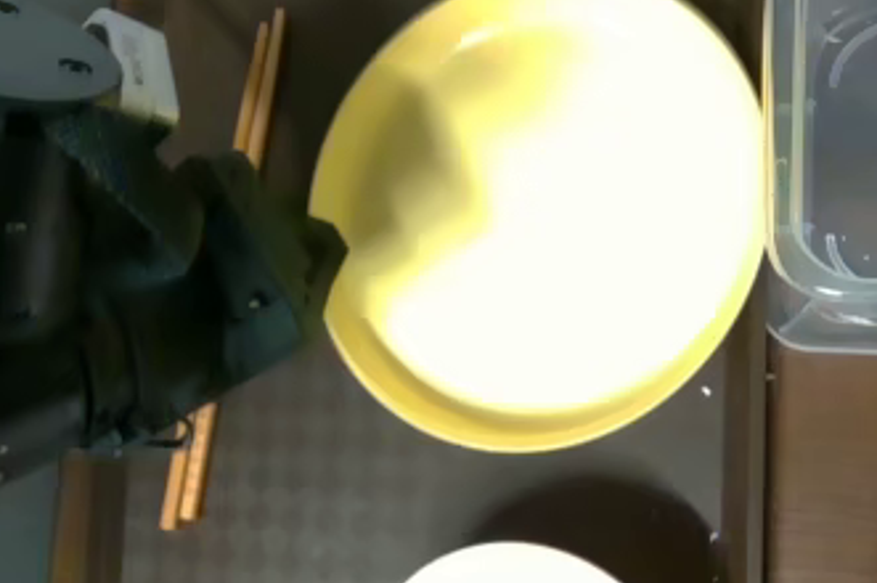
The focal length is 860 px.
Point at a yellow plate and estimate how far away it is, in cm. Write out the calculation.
Pixel: (541, 186)
Opposite edges: (311, 208), (759, 208)
Size in the image = 759 - 311 = 448 px
Physical size ≈ 18.4 cm
Depth = focal length · physical size / size in the image = 860 · 18.4 / 448 = 35.3 cm
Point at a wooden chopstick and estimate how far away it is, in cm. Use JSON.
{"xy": [186, 473], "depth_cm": 38.9}
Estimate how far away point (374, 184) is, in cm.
37.5
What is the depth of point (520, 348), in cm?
34.5
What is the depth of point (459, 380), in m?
0.353
